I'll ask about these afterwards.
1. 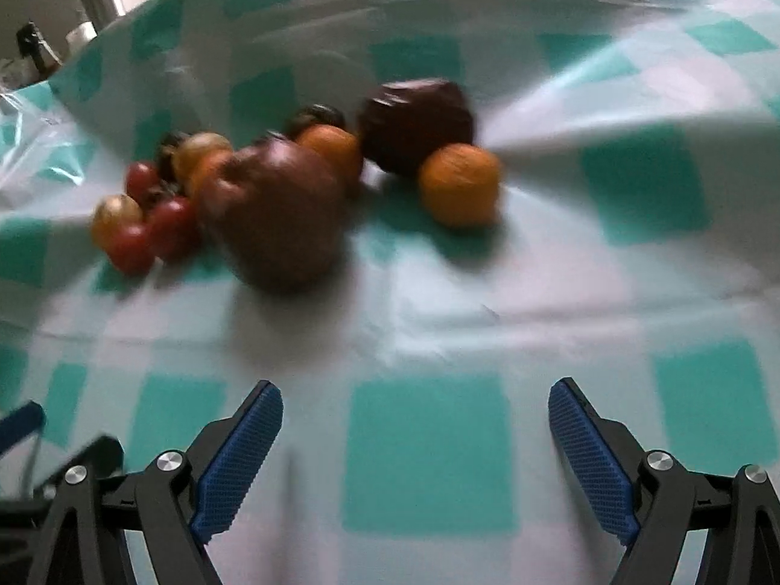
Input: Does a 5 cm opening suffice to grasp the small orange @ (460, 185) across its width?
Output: yes
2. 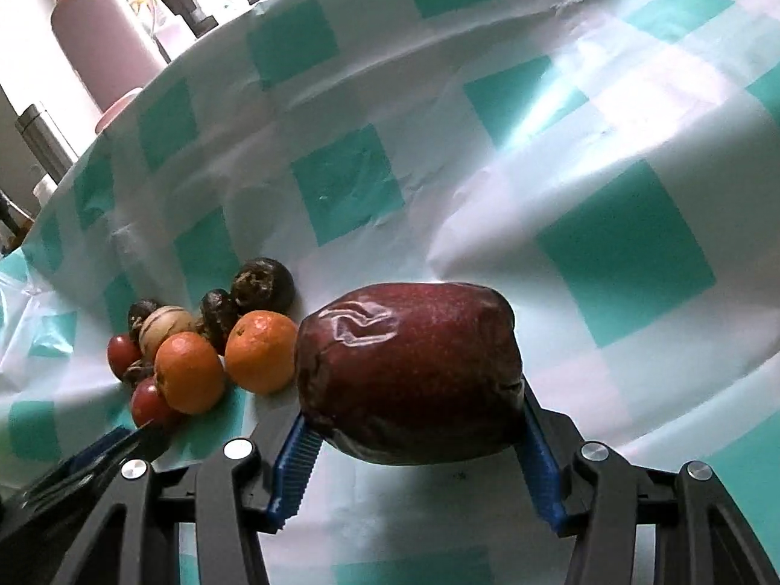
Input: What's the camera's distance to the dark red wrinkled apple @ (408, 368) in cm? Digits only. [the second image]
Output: 8.3
